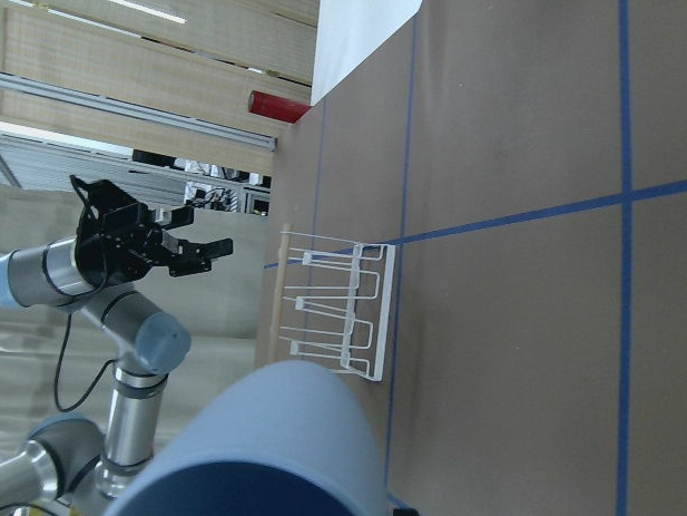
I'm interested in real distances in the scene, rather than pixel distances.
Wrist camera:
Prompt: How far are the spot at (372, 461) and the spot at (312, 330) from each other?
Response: 963 mm

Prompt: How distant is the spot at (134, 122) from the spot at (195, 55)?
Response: 333 mm

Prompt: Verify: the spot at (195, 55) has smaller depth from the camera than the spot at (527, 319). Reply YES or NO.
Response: NO

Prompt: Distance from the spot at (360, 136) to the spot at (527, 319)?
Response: 563 mm

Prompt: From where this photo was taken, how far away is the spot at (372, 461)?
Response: 146 mm

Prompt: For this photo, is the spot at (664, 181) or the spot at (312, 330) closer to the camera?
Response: the spot at (664, 181)

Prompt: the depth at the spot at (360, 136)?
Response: 1006 mm

